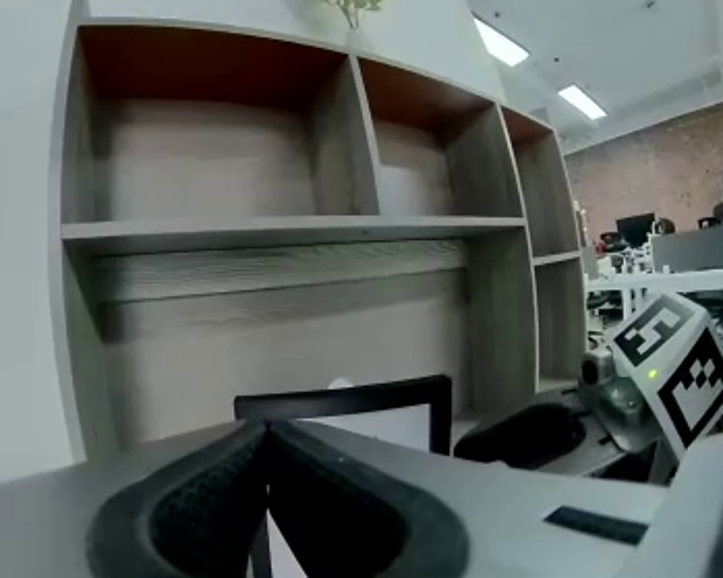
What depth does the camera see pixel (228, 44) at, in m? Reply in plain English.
In this image, the depth of pixel (228, 44) is roughly 0.305 m.
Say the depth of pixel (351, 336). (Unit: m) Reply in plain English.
Measured from the camera, pixel (351, 336) is 0.480 m away.
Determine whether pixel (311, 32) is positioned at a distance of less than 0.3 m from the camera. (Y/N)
N.
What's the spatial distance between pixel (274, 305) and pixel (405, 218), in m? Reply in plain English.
Going straight from pixel (274, 305) to pixel (405, 218) covers 0.206 m.
